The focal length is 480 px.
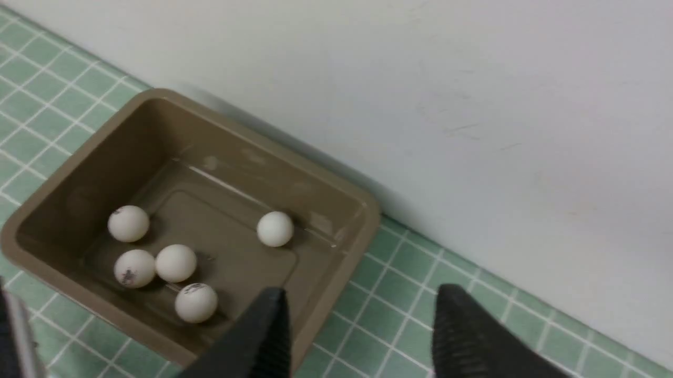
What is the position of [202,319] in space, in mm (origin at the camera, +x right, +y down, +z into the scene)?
(-150, 127, 497)

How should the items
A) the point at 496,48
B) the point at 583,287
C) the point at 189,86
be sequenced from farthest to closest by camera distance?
the point at 189,86 → the point at 583,287 → the point at 496,48

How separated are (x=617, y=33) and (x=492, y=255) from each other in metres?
0.291

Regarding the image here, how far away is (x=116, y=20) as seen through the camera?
1.742 ft

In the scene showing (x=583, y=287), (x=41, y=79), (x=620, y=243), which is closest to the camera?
(x=620, y=243)

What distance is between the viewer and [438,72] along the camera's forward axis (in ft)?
1.207

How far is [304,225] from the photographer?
1.919 feet

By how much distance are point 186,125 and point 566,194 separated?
1.320 feet

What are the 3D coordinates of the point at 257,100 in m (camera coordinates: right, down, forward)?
(-0.095, -0.104, 0.510)

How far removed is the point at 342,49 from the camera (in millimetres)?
397

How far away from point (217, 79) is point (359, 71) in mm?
188

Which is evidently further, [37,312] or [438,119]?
[37,312]

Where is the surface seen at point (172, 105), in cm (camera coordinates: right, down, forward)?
(-19.4, -10.2, 53.2)

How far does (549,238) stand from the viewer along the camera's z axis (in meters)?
0.447

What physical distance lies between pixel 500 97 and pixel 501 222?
0.154 meters

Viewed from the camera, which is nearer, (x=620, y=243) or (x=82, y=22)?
(x=620, y=243)

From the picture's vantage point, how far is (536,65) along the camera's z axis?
1.056 ft

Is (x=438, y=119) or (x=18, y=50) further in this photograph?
(x=18, y=50)

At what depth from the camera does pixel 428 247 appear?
0.587 meters

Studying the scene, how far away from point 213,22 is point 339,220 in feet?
0.799

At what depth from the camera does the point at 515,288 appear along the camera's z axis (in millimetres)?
562

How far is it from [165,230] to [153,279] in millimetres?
58

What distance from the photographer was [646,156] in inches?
12.81
